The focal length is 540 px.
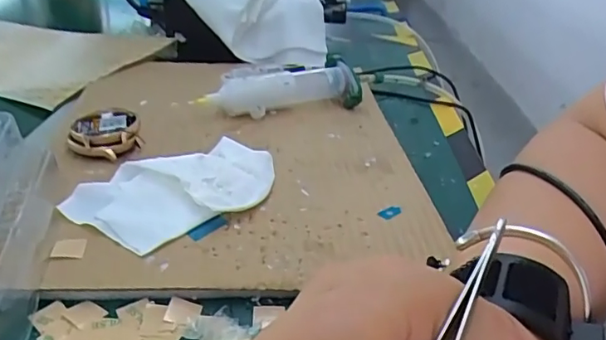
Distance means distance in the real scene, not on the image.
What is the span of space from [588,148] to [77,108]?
1.289 feet

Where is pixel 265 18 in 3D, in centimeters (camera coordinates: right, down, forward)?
(-3.8, -15.2, 54.5)

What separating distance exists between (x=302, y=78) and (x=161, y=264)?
0.231 m

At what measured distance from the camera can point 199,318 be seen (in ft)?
0.797

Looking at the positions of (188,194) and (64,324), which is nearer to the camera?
(64,324)

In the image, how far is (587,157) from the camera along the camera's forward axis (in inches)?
11.43

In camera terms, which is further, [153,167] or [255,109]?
[255,109]

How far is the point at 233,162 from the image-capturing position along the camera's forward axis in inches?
13.46

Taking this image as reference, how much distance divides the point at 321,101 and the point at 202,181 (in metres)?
0.173

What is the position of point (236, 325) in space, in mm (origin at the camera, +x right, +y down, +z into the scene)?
(-30, 69, 242)

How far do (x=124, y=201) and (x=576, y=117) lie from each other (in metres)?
0.263

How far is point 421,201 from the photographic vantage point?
348 mm

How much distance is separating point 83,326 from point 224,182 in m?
0.116

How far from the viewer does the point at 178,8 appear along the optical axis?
575mm

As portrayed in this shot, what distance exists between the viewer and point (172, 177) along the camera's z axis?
0.317 meters

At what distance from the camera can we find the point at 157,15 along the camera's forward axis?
61.0cm

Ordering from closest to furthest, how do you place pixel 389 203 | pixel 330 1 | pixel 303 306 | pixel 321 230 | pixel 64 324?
pixel 303 306 → pixel 64 324 → pixel 321 230 → pixel 389 203 → pixel 330 1

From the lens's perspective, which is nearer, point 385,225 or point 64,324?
point 64,324

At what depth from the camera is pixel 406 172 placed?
380 mm

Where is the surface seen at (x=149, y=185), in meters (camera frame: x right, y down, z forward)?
(-0.089, 0.009, 0.314)

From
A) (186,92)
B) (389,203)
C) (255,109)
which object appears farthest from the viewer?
(186,92)

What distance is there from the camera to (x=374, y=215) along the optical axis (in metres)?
0.322

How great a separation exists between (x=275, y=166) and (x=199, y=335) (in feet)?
0.490
